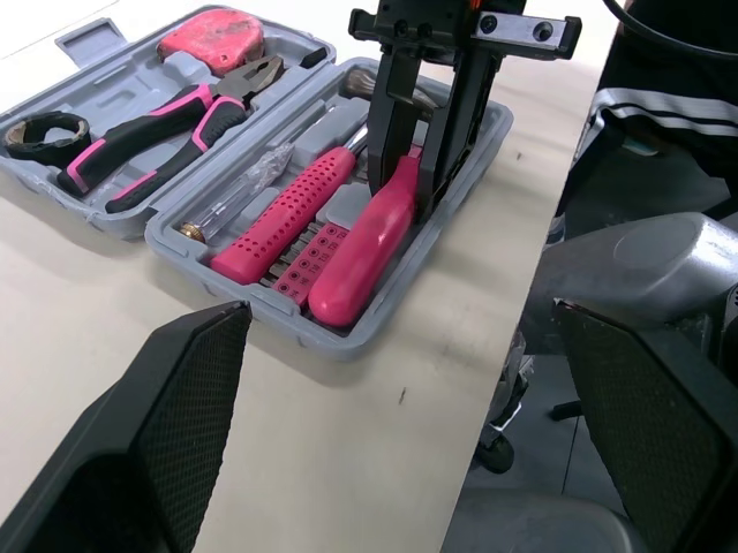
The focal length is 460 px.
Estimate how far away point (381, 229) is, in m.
0.199
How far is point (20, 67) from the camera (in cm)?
29.7
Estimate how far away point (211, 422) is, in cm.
7.7
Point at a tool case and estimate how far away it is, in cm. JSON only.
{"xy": [121, 81], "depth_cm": 28.7}
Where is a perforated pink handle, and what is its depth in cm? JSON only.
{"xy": [245, 262], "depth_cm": 19.6}
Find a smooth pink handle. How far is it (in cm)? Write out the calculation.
Location: (344, 285)
Edges: (351, 229), (393, 254)
Span in the image = √((393 − 351)² + (254 − 229)²) = 49 px
Actual span ≈ 2.1 cm
Distance = focal length × actual span / span in the image = 460 × 2.1 / 49 = 19.7 cm
